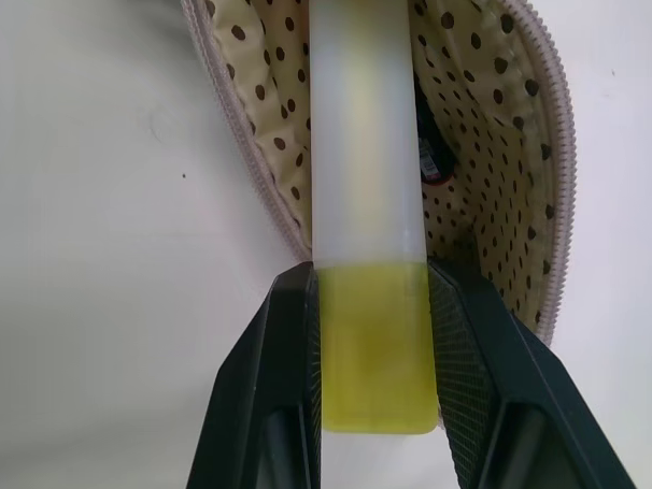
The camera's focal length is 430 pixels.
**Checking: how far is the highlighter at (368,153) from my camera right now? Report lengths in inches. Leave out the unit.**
3.8

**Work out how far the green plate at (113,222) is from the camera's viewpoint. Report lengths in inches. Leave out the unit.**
No green plate in view.

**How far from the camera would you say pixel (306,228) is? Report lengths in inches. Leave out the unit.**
4.4

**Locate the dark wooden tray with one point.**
No dark wooden tray visible.

